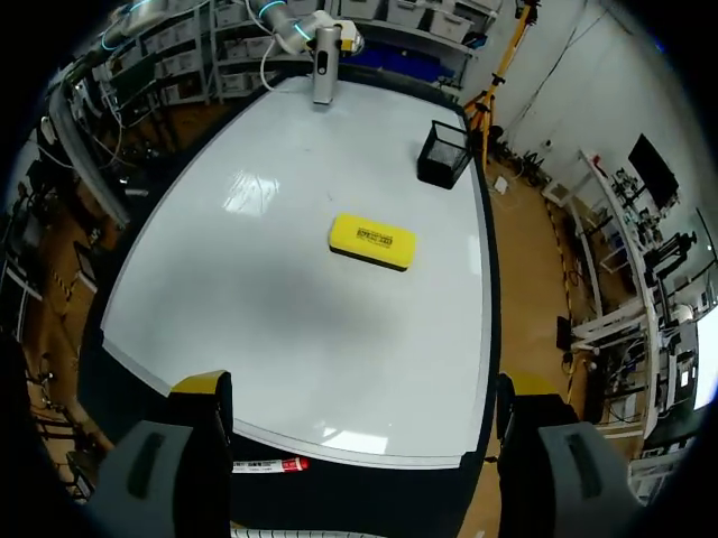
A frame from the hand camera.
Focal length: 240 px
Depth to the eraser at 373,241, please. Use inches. 11.6in
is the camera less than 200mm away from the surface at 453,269 no
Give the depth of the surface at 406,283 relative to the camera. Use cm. 30.9cm
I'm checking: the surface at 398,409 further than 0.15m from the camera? yes
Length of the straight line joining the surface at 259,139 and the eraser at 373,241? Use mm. 337mm
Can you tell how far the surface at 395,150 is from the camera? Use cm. 42.9cm
